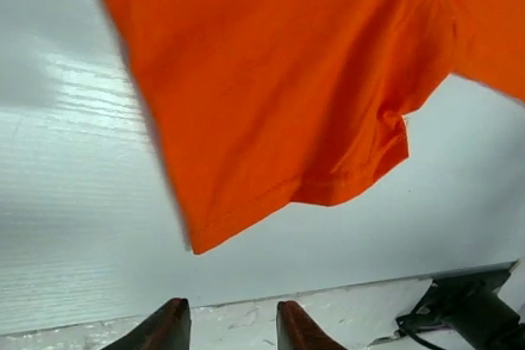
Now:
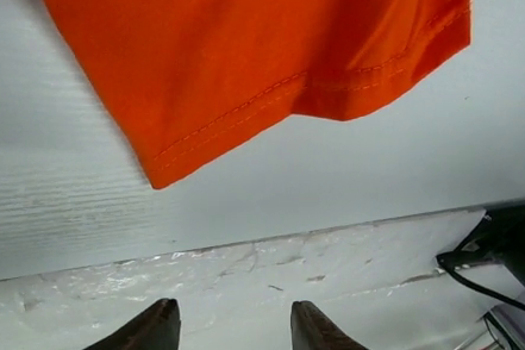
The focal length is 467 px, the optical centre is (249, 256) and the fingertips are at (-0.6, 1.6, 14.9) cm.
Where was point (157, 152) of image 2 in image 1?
[202, 227]
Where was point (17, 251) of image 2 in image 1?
[90, 301]
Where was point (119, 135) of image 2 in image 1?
[179, 215]
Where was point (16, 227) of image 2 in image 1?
[95, 282]
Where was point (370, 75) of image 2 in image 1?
[346, 177]
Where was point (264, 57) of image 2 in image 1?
[276, 165]
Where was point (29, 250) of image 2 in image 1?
[98, 301]
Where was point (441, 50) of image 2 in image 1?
[390, 160]
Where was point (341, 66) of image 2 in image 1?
[326, 171]
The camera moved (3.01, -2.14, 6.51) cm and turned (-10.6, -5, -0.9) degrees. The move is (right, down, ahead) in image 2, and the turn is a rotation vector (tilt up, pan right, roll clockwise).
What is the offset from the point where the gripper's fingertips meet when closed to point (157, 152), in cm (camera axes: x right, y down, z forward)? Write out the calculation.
In image 1: (202, 227)
Lens distortion: small
With the camera's turn undone = (202, 227) rotated by (10.6, 5, 0.9) degrees = (243, 138)
Disparity in x = 243 − 157 = 86 px
Pixels from centre = 243 − 249 = -6 px
Depth = (focal length × move right − pixels from centre × move ahead) / disparity = (467 × 3.01 − (-6) × 6.51) / 86 = (1405.67 − (-39.06)) / 86 = 1444.73 / 86 = 16.8 cm
Right of the camera = (x − centre x) × depth / focal length = (157 − 249) × 16.8 / 467 = -3.3 cm
Down from the camera = (y − centre y) × depth / focal length = (152 − 256) × 16.8 / 467 = -3.7 cm
Offset = (right, down, depth) − fingertips = (-3.3, -3.7, 16.8) − (-0.6, 1.6, 14.9) = (-2.7, -5.3, 1.9) cm
Between the fingers? no
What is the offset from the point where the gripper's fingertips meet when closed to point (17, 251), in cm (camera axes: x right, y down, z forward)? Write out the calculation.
In image 1: (90, 301)
Lens distortion: small
With the camera's turn undone = (90, 301) rotated by (10.6, 5, 0.9) degrees = (134, 212)
Disparity in x = 134 − 17 = 117 px
Pixels from centre = 134 − 249 = -115 px
Depth = (focal length × move right − pixels from centre × move ahead) / disparity = (467 × 3.01 − (-115) × 6.51) / 117 = (1405.67 − (-748.65)) / 117 = 2154.32 / 117 = 18.4 cm
Right of the camera = (x − centre x) × depth / focal length = (17 − 249) × 18.4 / 467 = -9.1 cm
Down from the camera = (y − centre y) × depth / focal length = (251 − 256) × 18.4 / 467 = -0.2 cm
Offset = (right, down, depth) − fingertips = (-9.1, -0.2, 18.4) − (-0.6, 1.6, 14.9) = (-8.5, -1.8, 3.5) cm
Between the fingers? no
